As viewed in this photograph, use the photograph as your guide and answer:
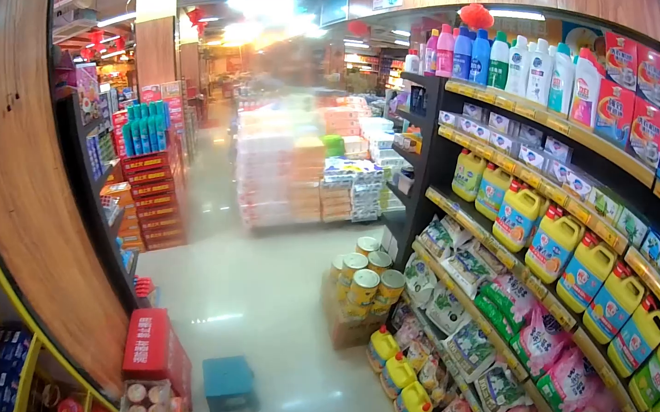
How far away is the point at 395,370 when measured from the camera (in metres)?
1.317

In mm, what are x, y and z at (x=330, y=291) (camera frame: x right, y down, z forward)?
(9, 526, 1690)

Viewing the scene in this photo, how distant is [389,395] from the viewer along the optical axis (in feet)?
4.430

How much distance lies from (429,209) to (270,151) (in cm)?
146.5

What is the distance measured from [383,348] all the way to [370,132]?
2.086m

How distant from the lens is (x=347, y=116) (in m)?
2.848

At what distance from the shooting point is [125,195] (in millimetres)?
2006

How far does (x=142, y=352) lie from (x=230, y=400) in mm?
526

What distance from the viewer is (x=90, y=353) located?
63.8 centimetres

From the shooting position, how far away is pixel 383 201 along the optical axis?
2871mm

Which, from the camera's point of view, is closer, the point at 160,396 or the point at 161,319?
the point at 160,396

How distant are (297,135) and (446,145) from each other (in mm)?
1575

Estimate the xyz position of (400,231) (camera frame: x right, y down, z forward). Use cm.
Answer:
(38.5, 13.3, 151.3)

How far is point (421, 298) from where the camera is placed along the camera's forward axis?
1.394 m

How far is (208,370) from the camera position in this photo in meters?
1.187

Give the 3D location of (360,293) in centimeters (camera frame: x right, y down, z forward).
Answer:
(17.2, 47.7, 149.5)

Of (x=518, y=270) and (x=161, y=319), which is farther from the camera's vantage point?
(x=161, y=319)

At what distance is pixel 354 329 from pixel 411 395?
553 mm

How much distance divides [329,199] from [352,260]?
113.9 cm

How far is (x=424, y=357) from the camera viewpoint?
51.28 inches
